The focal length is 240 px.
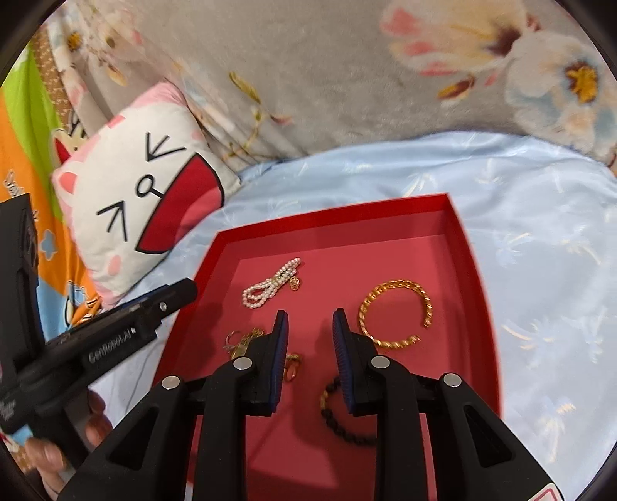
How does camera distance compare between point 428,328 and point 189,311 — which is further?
point 189,311

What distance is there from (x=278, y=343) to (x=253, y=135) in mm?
385

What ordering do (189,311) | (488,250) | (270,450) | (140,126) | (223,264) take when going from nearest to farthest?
(270,450) → (488,250) → (189,311) → (223,264) → (140,126)

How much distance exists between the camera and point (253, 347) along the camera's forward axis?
0.092 metres

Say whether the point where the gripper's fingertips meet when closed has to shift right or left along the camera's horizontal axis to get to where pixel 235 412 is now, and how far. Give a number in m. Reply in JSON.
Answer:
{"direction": "left", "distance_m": 0.022}

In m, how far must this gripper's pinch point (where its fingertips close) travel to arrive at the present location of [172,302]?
0.092

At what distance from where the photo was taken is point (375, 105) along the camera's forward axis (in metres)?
0.260

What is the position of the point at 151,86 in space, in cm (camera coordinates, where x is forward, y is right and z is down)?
(33.0, -34.8, -38.0)

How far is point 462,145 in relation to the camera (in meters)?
0.224

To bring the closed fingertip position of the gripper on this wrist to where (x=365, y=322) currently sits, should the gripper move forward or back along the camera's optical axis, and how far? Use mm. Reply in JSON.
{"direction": "forward", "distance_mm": 50}

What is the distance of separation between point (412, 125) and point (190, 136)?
361 mm

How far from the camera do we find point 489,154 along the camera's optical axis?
0.206m

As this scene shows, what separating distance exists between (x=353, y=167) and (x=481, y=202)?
168 mm

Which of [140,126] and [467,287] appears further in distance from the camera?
[140,126]

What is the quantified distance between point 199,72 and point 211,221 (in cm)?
25.8

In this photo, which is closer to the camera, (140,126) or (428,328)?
(428,328)

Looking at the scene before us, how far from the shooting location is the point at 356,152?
30.1 centimetres

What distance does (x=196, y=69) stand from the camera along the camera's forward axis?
0.860 feet

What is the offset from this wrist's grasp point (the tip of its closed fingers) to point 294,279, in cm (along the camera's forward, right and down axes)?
(9.8, -1.6, -1.8)

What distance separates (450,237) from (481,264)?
0.038m

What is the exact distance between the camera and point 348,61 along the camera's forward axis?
211 millimetres

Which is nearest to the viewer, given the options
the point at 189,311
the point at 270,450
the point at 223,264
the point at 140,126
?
the point at 270,450

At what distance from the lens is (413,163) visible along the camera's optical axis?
254 millimetres

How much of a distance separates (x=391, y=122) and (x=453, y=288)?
0.774 ft

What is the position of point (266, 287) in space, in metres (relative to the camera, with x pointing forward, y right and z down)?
(0.228, -0.042, 0.027)

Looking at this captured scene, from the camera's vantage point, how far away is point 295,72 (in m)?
0.244

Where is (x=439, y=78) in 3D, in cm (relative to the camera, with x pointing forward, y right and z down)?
(18.8, 15.1, -21.1)
